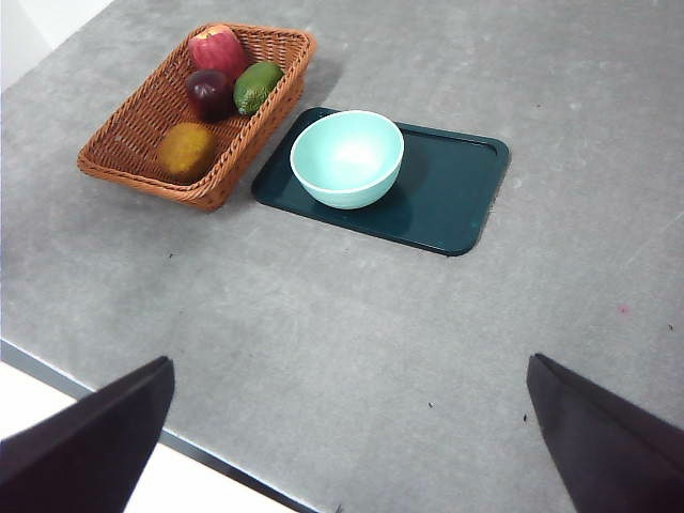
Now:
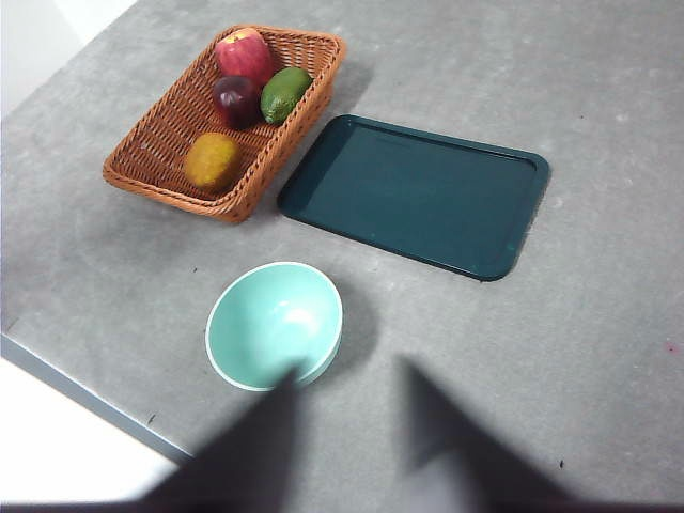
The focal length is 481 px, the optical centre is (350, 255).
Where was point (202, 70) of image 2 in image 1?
[176, 65]
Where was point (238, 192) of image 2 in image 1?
[213, 177]
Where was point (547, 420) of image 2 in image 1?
[511, 379]
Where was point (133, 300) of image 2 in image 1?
[108, 286]
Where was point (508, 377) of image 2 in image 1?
[474, 342]
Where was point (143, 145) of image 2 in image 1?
[117, 137]
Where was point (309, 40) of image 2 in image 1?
[280, 36]
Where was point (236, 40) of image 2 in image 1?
[209, 36]
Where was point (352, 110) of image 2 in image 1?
[323, 103]
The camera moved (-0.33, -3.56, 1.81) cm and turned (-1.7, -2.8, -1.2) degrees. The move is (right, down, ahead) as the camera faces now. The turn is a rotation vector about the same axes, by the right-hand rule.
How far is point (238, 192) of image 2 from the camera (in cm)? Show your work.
Match in image 1: (213, 177)
Lens distortion: small
Corrected for the turn = (213, 177) rotated by (1.7, 2.8, 1.2) degrees = (239, 161)
Parallax in y = 161 − 192 = -31 px
Pixels from centre = 161 − 255 = -94 px
Depth = (focal length × move down − pixels from centre × move ahead) ÷ parallax = (481 × (-3.56) − (-94) × 1.81) ÷ (-31) = (-1712.36 − (-170.14)) ÷ (-31) = -1542.22 ÷ (-31) = 49.7 cm
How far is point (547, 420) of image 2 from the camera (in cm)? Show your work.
Match in image 1: (511, 379)
Lens distortion: small
Corrected for the turn = (511, 379) rotated by (1.7, 2.8, 1.2) degrees = (534, 370)
Parallax in y = 370 − 420 = -50 px
Pixels from centre = 370 − 255 = 115 px
Depth = (focal length × move down − pixels from centre × move ahead) ÷ parallax = (481 × (-3.56) − 115 × 1.81) ÷ (-50) = (-1712.36 − 208.15) ÷ (-50) = -1920.51 ÷ (-50) = 38.4 cm
